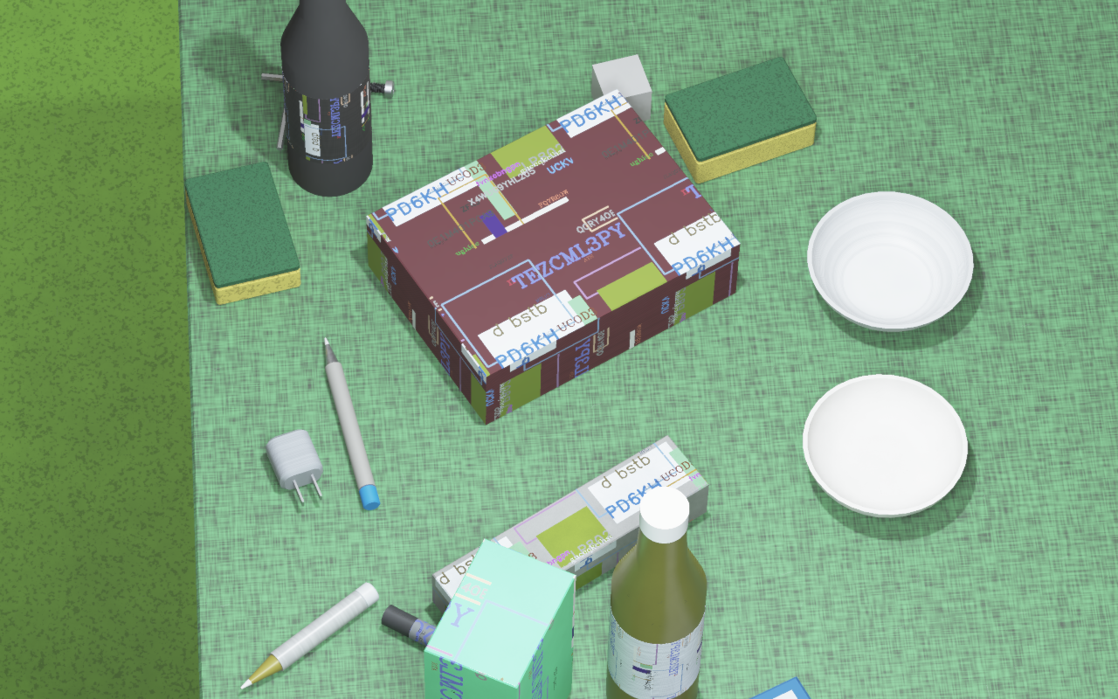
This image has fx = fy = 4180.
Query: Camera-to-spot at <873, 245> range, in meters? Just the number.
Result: 2.92
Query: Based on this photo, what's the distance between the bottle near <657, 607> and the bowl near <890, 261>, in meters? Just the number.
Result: 0.43
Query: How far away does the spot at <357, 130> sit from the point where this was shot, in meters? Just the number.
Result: 2.89
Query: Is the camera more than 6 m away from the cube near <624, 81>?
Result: No
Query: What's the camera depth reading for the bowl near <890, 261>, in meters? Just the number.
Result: 2.92
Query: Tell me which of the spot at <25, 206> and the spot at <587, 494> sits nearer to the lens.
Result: spot at <587, 494>
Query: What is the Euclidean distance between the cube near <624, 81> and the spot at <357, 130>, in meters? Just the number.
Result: 0.20
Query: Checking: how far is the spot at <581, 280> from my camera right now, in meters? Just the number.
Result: 2.83
